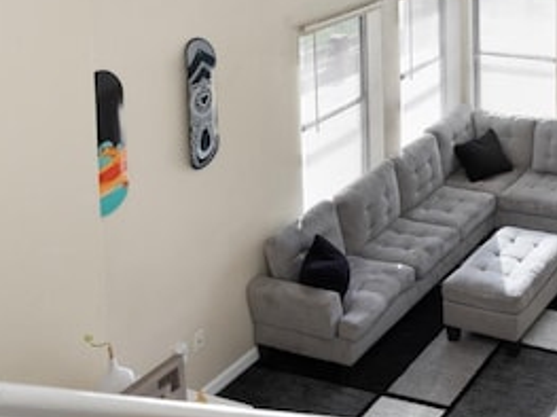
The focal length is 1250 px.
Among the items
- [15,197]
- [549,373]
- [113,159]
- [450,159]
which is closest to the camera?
[15,197]

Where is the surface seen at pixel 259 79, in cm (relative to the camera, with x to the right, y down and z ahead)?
(-12, -80, 782)

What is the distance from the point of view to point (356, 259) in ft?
28.4

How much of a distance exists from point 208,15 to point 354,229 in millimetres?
2140

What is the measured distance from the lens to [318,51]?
8.59 meters

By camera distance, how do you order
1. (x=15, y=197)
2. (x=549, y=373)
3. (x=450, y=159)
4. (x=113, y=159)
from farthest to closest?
(x=450, y=159)
(x=549, y=373)
(x=113, y=159)
(x=15, y=197)

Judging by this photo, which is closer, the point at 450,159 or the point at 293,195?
the point at 293,195

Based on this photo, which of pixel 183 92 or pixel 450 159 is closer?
pixel 183 92

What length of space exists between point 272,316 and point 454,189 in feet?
8.02

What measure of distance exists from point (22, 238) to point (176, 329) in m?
3.32

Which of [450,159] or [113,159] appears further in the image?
[450,159]

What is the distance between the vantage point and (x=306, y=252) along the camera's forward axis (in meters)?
8.23

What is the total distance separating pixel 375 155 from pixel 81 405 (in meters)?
8.55

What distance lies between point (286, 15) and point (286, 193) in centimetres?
118

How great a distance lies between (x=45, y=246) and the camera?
432cm

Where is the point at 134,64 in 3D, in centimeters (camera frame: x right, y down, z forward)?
(-76, -77, 677)

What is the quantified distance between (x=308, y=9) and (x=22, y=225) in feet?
14.4

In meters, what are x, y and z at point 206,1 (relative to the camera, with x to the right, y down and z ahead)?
(-0.41, -1.19, 7.25)

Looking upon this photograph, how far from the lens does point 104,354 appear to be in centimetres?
549

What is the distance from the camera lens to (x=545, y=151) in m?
10.2

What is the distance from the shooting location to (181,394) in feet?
14.9

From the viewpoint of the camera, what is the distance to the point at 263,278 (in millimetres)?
8141

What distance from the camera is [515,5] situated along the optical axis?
10465mm
